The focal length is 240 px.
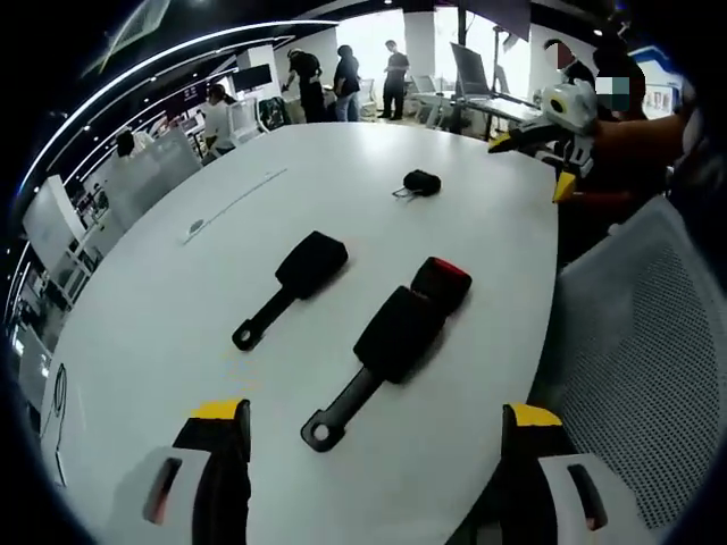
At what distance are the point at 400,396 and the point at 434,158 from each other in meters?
0.465

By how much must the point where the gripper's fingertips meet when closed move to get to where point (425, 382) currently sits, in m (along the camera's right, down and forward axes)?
(0.038, 0.020, 0.073)

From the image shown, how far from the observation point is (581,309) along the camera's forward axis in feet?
0.616

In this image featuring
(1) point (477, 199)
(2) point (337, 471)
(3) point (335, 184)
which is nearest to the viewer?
(2) point (337, 471)

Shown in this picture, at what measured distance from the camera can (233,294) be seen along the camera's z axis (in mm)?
258

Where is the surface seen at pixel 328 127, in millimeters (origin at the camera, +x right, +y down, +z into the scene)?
(-157, -543, 671)

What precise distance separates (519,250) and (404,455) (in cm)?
27.3

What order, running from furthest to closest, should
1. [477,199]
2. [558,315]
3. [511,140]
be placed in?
[477,199] → [511,140] → [558,315]

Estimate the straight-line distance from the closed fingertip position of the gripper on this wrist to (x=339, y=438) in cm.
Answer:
8.3

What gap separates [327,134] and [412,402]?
2.392 feet

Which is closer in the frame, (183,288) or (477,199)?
(183,288)

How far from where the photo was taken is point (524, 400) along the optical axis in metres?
0.166

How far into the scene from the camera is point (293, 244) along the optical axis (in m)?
0.302

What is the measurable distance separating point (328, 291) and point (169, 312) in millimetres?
242

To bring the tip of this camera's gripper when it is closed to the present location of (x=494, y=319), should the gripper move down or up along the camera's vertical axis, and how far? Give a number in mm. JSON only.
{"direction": "up", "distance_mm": 28}

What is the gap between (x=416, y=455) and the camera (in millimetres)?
151

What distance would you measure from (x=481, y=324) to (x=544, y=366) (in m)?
0.089

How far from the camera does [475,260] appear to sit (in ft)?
0.873

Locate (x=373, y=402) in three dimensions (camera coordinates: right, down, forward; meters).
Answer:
(-0.002, 0.093, 0.181)

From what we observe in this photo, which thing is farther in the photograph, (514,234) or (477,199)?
(477,199)

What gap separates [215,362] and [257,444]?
0.099m

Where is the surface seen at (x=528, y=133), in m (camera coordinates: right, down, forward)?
(0.230, -0.233, 0.250)

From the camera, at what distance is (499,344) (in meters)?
0.202

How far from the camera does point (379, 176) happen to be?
40.1 cm

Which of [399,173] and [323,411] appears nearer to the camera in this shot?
[323,411]

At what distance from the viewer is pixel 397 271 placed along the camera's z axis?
10.31 inches

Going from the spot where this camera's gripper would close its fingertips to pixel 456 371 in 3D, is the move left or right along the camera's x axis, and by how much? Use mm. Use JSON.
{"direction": "right", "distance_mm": 66}
